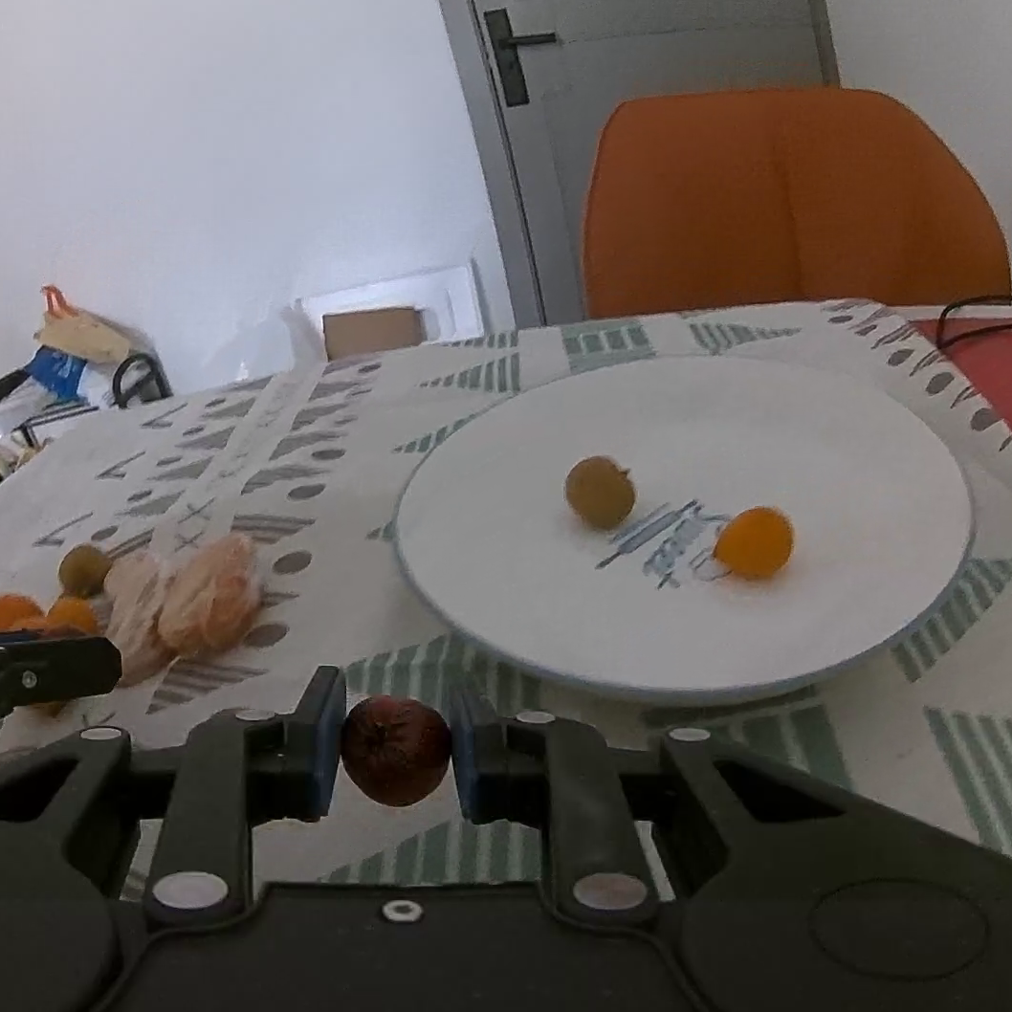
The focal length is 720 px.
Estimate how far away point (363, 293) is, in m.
1.70
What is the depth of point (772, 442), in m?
0.27
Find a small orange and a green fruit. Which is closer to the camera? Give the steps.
Small orange: pixel (753, 540), depth ~ 21.9 cm
Green fruit: pixel (600, 491), depth ~ 26.7 cm
Comparison: 21.9 < 26.7
Closer to the camera: small orange
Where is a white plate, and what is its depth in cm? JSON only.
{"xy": [861, 457], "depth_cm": 23.2}
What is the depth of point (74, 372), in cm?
174.7
